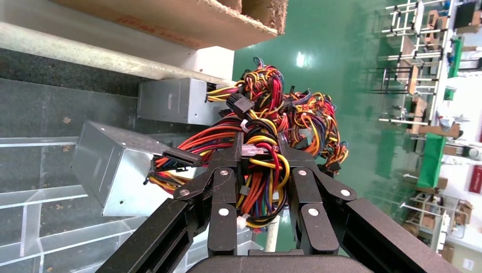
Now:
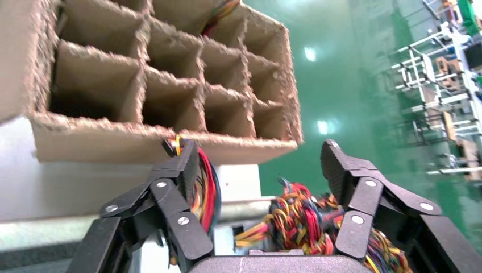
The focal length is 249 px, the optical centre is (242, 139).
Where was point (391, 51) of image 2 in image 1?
out of view
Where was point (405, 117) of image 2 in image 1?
[379, 64]
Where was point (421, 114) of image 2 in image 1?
[394, 63]
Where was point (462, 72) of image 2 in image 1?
[446, 30]
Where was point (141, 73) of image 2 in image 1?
out of view
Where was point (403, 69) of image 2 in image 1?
[395, 13]
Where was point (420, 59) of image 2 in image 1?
[415, 6]
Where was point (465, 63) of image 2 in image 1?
[452, 21]
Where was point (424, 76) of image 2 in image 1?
[411, 25]
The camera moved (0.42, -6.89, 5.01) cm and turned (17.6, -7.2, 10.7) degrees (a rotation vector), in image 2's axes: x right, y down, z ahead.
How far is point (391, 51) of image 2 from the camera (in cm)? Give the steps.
Same point in image 1: out of view, so can't triangulate
Estimated depth ≈ 333.4 cm
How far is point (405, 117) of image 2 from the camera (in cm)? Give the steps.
Same point in image 1: (379, 64)
Lens distortion: small
With the camera's turn undone = (379, 64) rotated by (-17.6, 7.2, -10.7) degrees = (403, 113)
Parallax in y = 113 - 117 = -4 px, too small to triangulate
Estimated depth ≈ 307.4 cm
